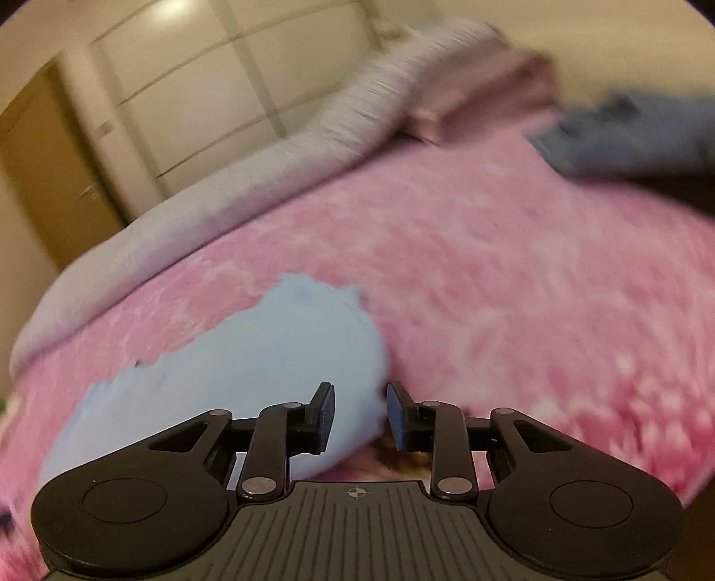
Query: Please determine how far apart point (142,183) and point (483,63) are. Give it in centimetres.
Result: 190.5 centimetres
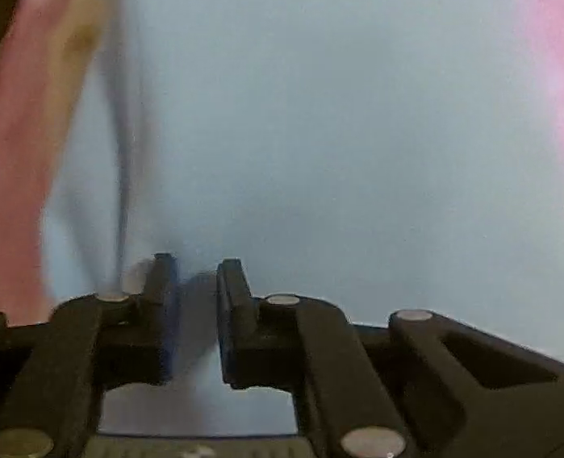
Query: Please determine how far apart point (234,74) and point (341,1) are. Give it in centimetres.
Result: 6.3 centimetres
